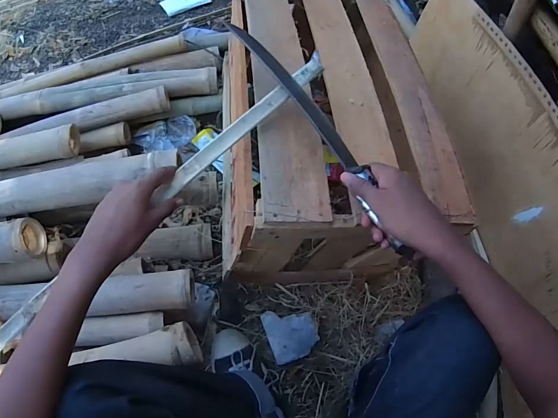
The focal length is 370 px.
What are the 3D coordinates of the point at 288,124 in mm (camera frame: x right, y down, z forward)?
(15, -116, 496)

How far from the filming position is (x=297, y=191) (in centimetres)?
45.4

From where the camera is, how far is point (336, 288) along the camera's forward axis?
75.0 cm

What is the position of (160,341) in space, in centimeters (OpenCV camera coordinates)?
(-16.6, 19.5, 48.4)

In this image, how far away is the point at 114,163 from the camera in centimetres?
57.9

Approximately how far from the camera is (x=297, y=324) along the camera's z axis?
0.721 meters

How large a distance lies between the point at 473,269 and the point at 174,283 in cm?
46.2

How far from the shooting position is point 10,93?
2.898ft

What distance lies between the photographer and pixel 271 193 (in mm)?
445

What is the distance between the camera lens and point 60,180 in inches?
22.63

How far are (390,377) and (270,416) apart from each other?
27.4 cm

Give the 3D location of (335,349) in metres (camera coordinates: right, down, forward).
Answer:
(0.132, 0.302, 0.746)

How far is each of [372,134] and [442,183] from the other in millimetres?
132

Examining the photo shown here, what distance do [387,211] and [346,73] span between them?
0.306 m

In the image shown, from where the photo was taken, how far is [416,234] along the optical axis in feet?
1.148

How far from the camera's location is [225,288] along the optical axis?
80.5 cm

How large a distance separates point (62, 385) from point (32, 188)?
447 mm
